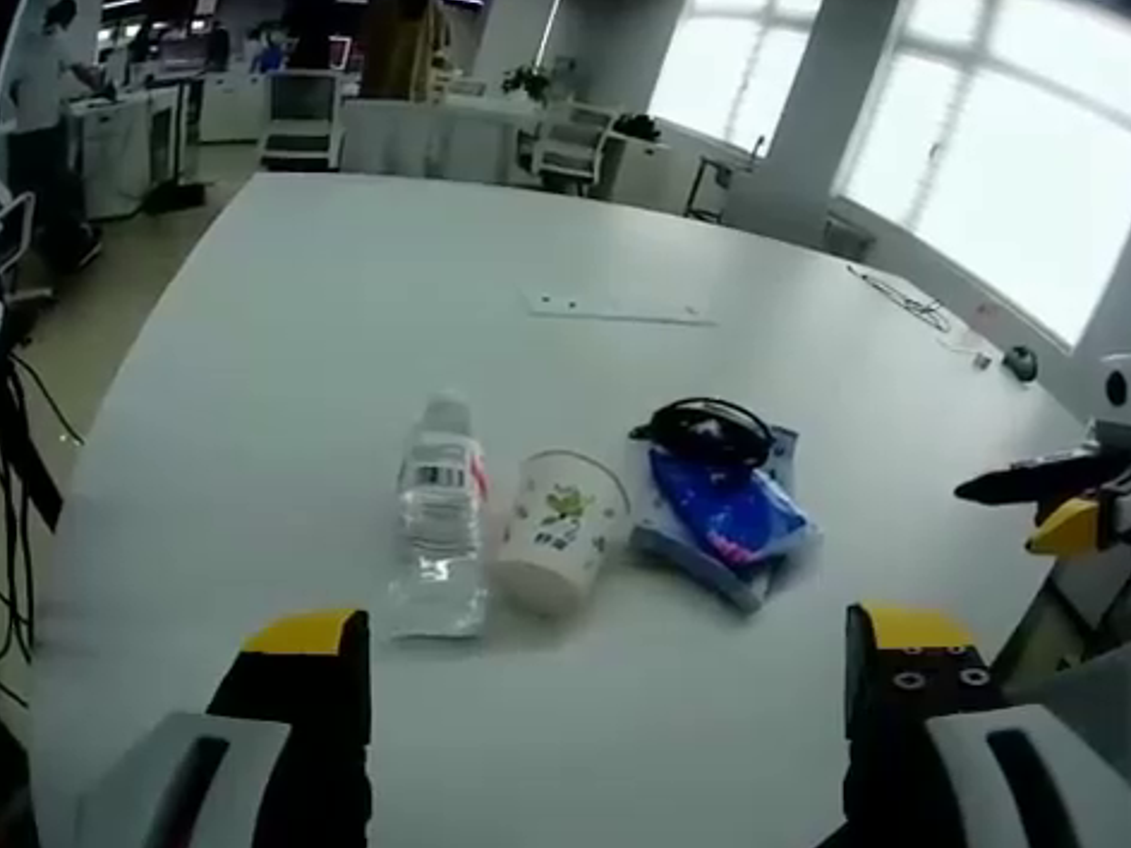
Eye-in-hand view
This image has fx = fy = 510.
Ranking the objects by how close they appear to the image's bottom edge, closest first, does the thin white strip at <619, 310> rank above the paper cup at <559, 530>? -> no
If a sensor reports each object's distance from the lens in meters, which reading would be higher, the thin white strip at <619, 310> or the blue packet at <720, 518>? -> the thin white strip
